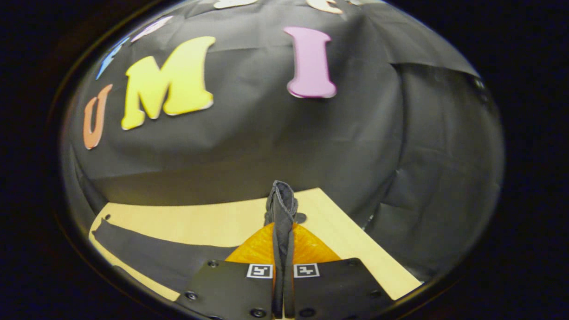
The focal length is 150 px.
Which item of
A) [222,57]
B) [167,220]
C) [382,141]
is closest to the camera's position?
[222,57]

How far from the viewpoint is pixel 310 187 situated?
56.6 centimetres

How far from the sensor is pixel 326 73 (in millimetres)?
379

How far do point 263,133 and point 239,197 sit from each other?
272mm

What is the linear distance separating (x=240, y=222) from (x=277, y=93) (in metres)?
0.436

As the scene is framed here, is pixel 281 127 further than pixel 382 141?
No

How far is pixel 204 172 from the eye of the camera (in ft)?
1.350

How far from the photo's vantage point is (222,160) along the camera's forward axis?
0.410 metres

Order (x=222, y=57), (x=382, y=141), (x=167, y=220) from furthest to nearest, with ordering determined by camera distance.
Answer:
(x=382, y=141) > (x=167, y=220) > (x=222, y=57)

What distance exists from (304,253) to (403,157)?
701mm

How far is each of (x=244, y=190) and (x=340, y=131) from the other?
1.347ft

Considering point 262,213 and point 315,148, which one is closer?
point 262,213

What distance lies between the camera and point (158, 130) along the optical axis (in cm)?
31.9

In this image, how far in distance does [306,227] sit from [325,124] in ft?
1.192

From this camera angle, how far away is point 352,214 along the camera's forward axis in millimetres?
615

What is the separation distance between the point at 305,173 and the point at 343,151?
0.174 meters

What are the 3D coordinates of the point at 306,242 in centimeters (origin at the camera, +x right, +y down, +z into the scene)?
(1.7, 7.1, 9.7)

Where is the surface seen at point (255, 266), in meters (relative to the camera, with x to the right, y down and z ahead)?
(-0.016, 0.067, 0.061)

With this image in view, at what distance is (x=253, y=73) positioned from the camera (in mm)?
336

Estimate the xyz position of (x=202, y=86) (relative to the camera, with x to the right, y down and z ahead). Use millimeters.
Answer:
(-223, -229, 316)

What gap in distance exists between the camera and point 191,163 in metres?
0.383

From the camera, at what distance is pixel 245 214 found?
43.1 cm

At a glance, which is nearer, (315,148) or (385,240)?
(315,148)
